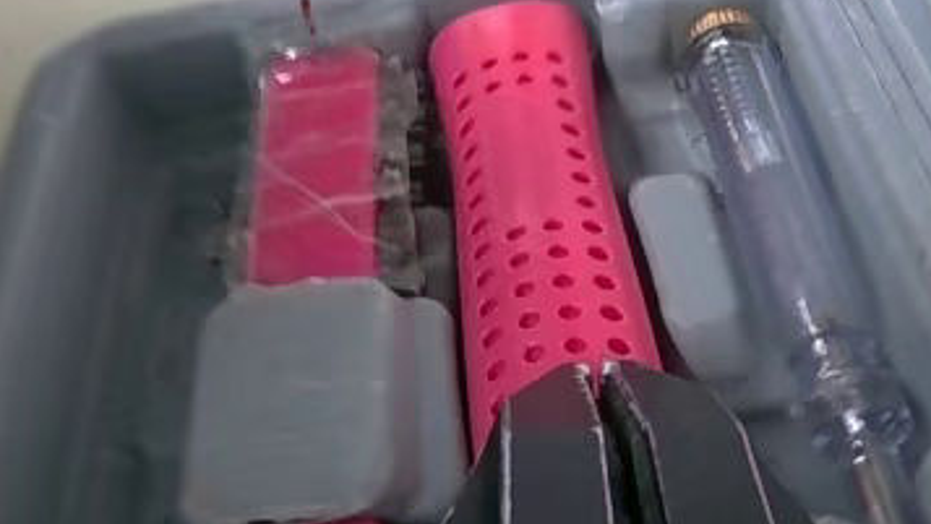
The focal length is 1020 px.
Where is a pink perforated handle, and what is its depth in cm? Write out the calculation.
Location: (541, 209)
Endpoints: (456, 234), (616, 198)
Span in the image = √((616 − 456)² + (234 − 198)²) = 164 px
Real span ≈ 2.0 cm
Distance from the camera = focal length × real span ÷ span in the image = 1020 × 2.0 ÷ 164 = 12.4 cm
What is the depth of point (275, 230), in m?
0.12
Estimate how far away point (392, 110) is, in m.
0.13
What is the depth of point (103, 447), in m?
0.12
